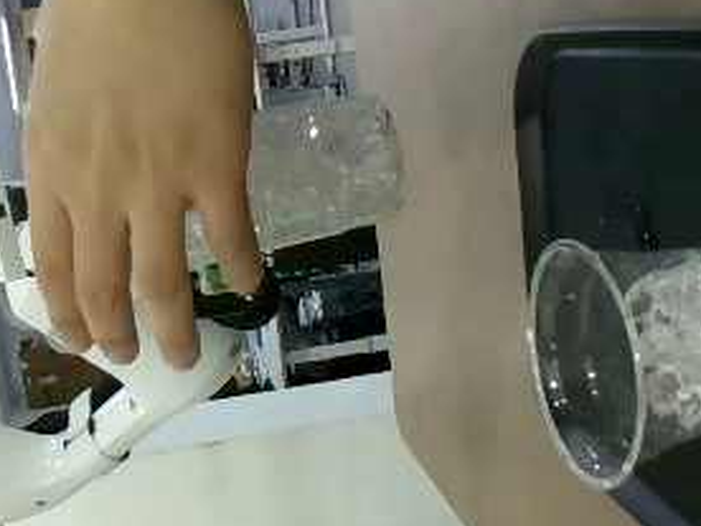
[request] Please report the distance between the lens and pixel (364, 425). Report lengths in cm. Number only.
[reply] 196.0
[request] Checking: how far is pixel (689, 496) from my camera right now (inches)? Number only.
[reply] 17.8
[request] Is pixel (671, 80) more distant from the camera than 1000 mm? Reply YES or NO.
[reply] NO
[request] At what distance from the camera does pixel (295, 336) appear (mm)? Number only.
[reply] 3275
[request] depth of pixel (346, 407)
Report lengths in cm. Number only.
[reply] 201.1
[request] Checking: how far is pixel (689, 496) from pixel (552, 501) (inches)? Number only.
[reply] 7.8
